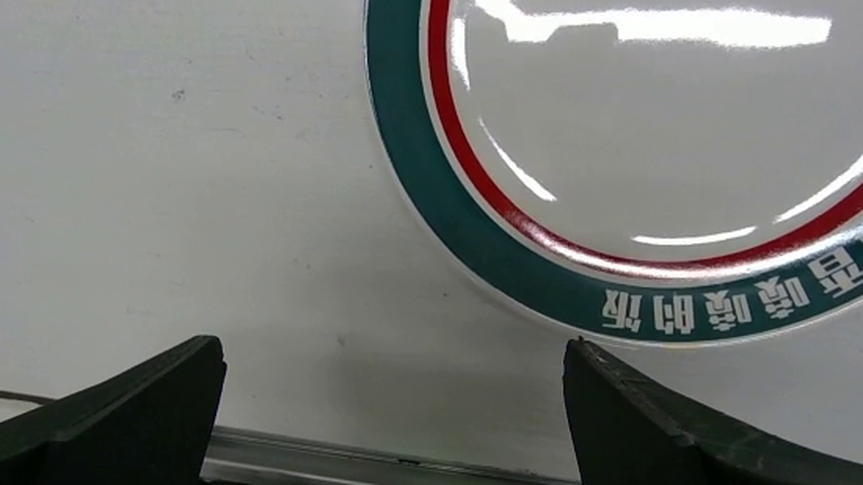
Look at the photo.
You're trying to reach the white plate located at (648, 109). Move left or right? right
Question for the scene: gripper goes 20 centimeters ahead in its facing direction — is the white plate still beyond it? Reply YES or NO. NO
